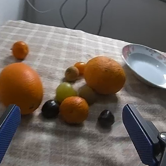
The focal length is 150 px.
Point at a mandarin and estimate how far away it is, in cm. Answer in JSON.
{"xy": [74, 109], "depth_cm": 19.1}
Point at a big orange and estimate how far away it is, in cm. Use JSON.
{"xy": [20, 87], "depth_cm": 17.3}
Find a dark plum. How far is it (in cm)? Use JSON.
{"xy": [50, 109], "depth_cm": 20.0}
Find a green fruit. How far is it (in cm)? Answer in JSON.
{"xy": [65, 91], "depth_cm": 22.1}
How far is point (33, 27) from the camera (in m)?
0.436
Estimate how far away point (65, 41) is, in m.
0.398
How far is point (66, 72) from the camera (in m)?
0.277
